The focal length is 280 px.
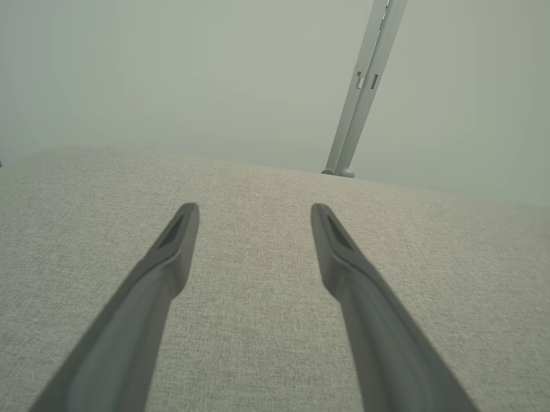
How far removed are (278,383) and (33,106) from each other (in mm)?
899

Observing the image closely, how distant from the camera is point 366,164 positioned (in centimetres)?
83.4

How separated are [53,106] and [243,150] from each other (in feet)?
1.728

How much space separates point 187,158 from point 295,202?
0.661ft

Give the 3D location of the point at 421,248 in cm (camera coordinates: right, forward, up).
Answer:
(16.5, 33.1, -4.7)

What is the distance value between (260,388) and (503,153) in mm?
968

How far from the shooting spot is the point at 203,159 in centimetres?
45.1

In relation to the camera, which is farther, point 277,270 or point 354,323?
point 277,270

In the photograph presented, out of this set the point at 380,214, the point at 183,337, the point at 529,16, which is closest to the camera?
the point at 183,337

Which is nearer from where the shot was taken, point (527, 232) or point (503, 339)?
point (503, 339)

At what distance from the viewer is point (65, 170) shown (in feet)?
1.141

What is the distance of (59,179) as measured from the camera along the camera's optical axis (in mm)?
326

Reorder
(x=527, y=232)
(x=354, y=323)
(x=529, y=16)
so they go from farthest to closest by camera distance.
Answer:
(x=529, y=16) → (x=527, y=232) → (x=354, y=323)

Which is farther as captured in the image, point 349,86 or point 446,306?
point 349,86

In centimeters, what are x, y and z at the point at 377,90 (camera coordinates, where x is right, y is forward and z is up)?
(26.0, 72.3, 29.6)

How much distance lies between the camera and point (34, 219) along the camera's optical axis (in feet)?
0.853

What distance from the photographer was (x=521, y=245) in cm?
38.3

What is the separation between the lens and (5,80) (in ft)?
2.048

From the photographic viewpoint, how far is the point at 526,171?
872 mm

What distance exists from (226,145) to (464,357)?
675 mm

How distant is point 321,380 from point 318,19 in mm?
693

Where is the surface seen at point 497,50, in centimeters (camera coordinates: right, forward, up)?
(53.3, 68.5, 37.5)

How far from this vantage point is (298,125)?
29.60 inches
